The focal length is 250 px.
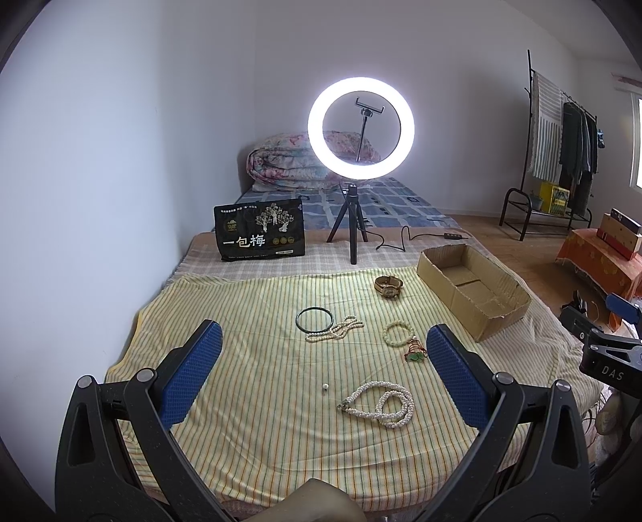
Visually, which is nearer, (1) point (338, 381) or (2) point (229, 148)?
(1) point (338, 381)

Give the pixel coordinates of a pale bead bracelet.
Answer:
(397,333)

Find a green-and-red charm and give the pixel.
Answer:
[415, 355]

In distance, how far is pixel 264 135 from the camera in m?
1.614

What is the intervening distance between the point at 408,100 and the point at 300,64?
2.751 feet

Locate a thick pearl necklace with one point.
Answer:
(381, 404)

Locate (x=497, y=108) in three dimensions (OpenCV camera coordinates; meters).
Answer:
(1.554, -1.280, 1.482)

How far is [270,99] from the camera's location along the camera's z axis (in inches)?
58.83

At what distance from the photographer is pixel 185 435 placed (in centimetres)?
22.6

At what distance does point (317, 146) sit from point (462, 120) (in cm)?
176.7

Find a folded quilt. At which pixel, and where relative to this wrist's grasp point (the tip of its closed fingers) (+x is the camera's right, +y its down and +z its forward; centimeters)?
(289, 161), offset (-17.3, -52.7, 112.4)

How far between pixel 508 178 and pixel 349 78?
88.16 inches

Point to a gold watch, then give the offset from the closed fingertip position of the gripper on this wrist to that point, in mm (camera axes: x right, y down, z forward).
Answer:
[388, 287], offset (140, 37, 371)

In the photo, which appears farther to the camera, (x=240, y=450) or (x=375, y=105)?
(x=375, y=105)

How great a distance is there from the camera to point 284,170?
4.172 feet

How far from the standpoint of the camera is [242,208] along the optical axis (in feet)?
1.988

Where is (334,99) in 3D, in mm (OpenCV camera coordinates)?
(27, -346, 479)

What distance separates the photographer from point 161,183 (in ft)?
1.694

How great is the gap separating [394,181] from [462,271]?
120.4 centimetres

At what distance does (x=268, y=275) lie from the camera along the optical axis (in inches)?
22.67

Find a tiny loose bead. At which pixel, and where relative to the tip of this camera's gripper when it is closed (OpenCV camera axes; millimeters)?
(325,386), offset (6, 159, 191)

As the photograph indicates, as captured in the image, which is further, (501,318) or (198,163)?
(198,163)

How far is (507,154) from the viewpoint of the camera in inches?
66.55
